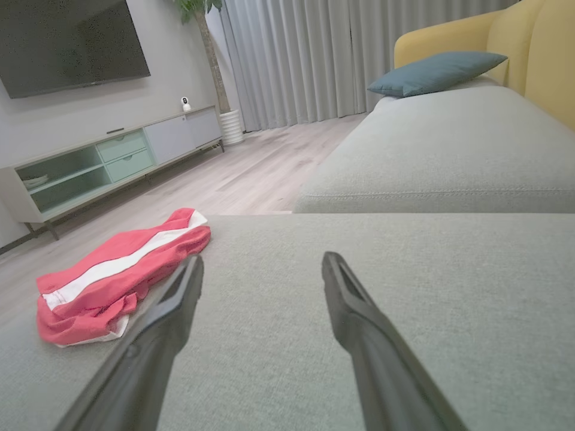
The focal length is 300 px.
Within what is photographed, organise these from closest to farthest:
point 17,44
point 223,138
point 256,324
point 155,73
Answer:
point 256,324 → point 17,44 → point 155,73 → point 223,138

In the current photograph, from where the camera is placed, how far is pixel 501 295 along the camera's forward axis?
0.225m

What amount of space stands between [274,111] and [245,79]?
0.544m

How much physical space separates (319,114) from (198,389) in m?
3.897

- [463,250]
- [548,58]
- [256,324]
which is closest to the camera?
[256,324]

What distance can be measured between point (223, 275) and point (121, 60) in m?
2.858

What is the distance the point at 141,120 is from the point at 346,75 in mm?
2283

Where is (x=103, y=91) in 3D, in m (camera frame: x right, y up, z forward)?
(-1.538, 1.044, 2.389)

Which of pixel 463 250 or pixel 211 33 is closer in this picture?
pixel 463 250

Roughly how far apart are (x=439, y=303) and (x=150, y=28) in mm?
3490

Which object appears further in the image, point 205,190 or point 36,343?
point 205,190

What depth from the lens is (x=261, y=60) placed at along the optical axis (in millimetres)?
3791

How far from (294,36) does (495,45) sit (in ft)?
7.577

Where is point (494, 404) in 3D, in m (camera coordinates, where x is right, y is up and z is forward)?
(0.111, -0.102, 0.156)

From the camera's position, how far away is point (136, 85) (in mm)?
2678

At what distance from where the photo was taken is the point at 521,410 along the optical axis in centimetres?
15.1

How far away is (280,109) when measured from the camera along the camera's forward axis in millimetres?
3966

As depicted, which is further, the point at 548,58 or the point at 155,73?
the point at 155,73

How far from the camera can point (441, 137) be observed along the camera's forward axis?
686 mm

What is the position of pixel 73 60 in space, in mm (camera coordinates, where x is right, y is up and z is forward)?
(-1569, 1152, 2079)

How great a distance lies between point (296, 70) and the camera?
3692 millimetres

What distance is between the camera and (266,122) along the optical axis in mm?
4118

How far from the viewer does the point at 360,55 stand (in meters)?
3.387
